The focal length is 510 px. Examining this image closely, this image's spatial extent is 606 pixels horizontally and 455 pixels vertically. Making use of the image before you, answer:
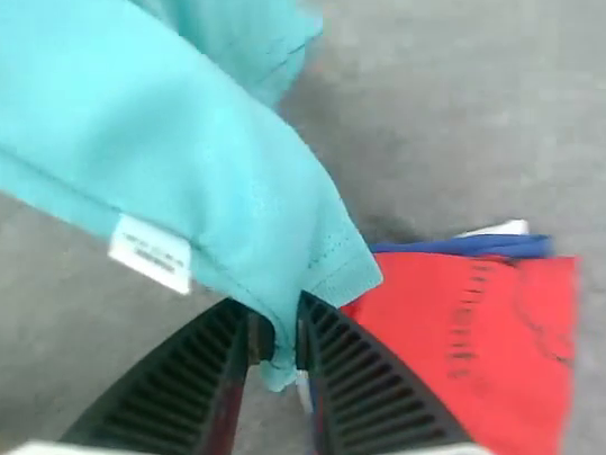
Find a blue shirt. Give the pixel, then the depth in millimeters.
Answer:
(473, 246), 319 millimeters

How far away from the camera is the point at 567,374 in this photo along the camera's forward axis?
1.063 ft

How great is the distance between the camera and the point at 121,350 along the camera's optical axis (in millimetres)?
269

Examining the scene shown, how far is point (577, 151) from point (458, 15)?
14.2 centimetres

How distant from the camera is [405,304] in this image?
29.2 cm

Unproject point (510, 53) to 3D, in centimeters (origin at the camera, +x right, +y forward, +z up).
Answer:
(14.3, 34.5, 12.0)

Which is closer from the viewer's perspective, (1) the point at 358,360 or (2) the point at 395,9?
(1) the point at 358,360

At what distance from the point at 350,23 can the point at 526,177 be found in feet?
0.556

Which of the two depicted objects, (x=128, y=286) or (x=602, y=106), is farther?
(x=602, y=106)

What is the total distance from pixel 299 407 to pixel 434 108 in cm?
20.6

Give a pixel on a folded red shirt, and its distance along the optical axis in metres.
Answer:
[485, 330], 0.305 metres

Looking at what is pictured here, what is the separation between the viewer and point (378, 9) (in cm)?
30.5

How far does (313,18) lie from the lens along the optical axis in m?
0.290

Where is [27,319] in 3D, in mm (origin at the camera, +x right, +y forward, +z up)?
(-134, 252, -44)

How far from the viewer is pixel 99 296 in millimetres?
263

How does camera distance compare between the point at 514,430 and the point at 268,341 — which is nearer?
the point at 268,341

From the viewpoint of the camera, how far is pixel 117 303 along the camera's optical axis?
0.267m

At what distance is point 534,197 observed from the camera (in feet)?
1.198

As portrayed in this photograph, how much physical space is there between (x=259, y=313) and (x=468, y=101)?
10.44 inches

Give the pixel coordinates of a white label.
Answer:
(150, 253)
